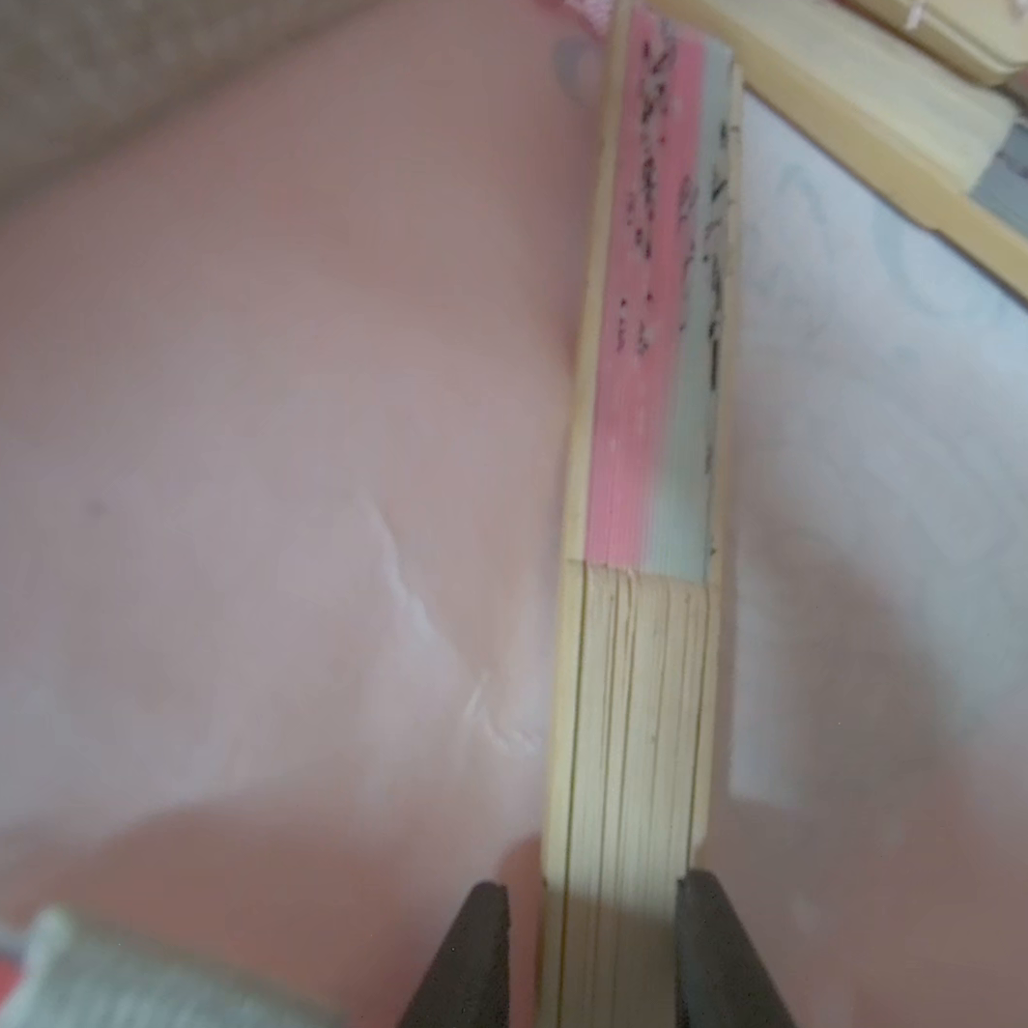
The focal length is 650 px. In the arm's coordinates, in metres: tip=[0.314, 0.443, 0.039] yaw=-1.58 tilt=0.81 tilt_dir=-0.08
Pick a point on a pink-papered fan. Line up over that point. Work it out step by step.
Pink-papered fan: at (640, 723)
Going straight down, the gripper lands at: (550, 908)
Gap right in the picture ≈ 0.014 m
Gap up in the picture ≈ 0.024 m
Picture right, in the arm's axes = (cos(yaw), sin(yaw)) = (cos(-1.58), sin(-1.58)) = (-0.009, -1.000)
Picture up, in the arm's axes = (-sin(yaw), cos(yaw)) = (1.000, -0.009)
Move = gap right * picture right + gap up * picture up = 0.014 * (-0.009, -1.000) + 0.024 * (1.000, -0.009) = (0.024, -0.014) m
Target = tip + move = (0.314, 0.443) + (0.024, -0.014) = (0.338, 0.429) m
Distance to move = sqrt(0.024^2 + (-0.014)^2) = 0.028 m
Lined up before the move (within 0.02 m)? 0.028 >= 0.02, so no
